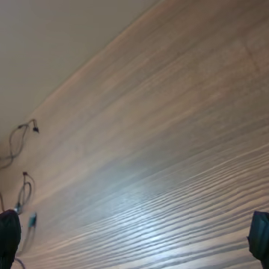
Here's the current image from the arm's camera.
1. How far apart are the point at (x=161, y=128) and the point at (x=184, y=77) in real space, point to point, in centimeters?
12.0
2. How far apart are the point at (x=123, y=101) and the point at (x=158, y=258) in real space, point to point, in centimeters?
36.6
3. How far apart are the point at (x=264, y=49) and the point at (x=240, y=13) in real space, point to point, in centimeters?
10.9
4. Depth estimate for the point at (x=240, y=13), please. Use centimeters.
48.0
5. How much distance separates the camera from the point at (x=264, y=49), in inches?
16.7
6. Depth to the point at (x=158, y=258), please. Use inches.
16.5
